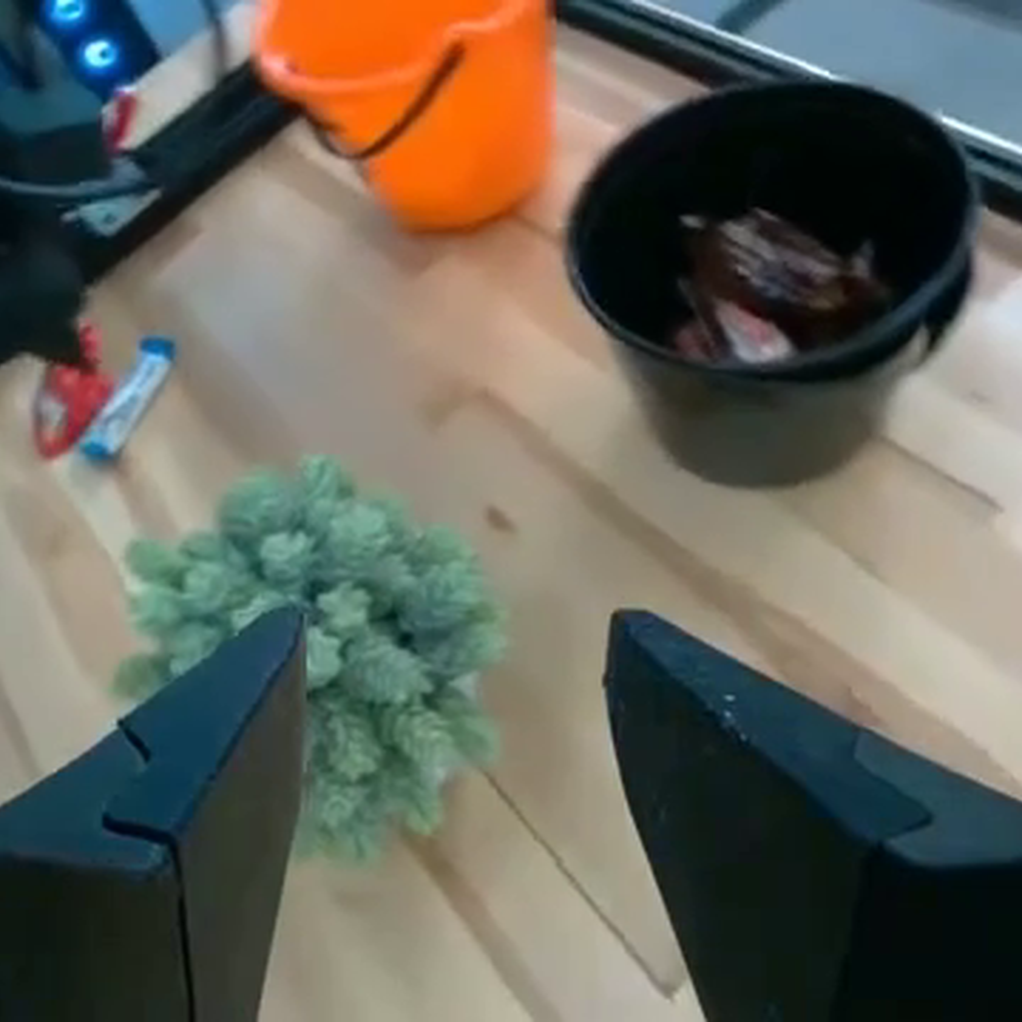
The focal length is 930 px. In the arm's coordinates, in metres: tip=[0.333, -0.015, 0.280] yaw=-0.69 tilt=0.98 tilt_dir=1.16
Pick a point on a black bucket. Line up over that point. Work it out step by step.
Black bucket: at (810, 151)
Spot straight below the gripper: (722, 947)
Error right in the picture ≈ 0.097 m
Error up in the picture ≈ 0.289 m
Picture right, in the arm's axes = (cos(yaw), sin(yaw)) = (cos(-0.69), sin(-0.69)) = (0.771, -0.637)
Picture up, in the arm's axes = (-sin(yaw), cos(yaw)) = (0.637, 0.771)
Move = error right * picture right + error up * picture up = 0.097 * (0.771, -0.637) + 0.289 * (0.637, 0.771) = (0.259, 0.161) m
New position = tip + move = (0.333, -0.015) + (0.259, 0.161) = (0.592, 0.146) m
Length of the move = sqrt(0.259^2 + 0.161^2) = 0.305 m
Lined up before the move (within 0.02 m)? 0.305 >= 0.02, so no
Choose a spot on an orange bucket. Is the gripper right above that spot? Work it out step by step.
Orange bucket: at (418, 83)
Spot straight below the gripper: (722, 947)
Error right in the picture ≈ -0.059 m
Error up in the picture ≈ 0.354 m
Picture right, in the arm's axes = (cos(yaw), sin(yaw)) = (cos(-0.69), sin(-0.69)) = (0.771, -0.637)
Picture up, in the arm's axes = (-sin(yaw), cos(yaw)) = (0.637, 0.771)
Move = error right * picture right + error up * picture up = -0.059 * (0.771, -0.637) + 0.354 * (0.637, 0.771) = (0.180, 0.311) m
New position = tip + move = (0.333, -0.015) + (0.180, 0.311) = (0.513, 0.296) m
Length of the move = sqrt(0.180^2 + 0.311^2) = 0.359 m
Lined up (within 0.02 m)? 0.359 >= 0.02, so no
